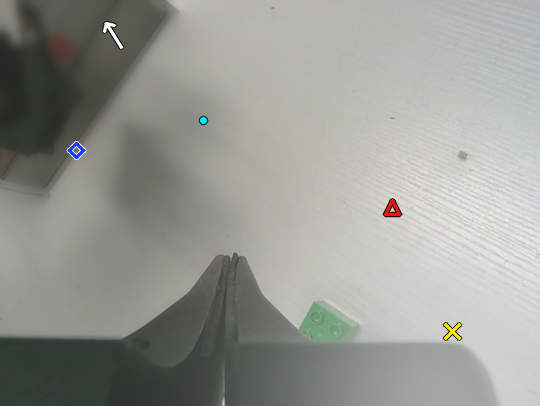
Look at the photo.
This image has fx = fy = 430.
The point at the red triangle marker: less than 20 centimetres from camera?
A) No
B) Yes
A)
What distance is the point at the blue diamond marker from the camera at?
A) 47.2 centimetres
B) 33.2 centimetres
A)
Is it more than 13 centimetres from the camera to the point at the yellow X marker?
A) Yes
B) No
A)
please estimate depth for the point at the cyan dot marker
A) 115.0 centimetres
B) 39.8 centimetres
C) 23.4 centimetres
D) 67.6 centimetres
B)
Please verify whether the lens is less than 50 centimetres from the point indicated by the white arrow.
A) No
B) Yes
B)
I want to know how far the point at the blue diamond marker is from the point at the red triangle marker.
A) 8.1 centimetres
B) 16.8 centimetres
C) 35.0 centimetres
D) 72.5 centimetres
C)
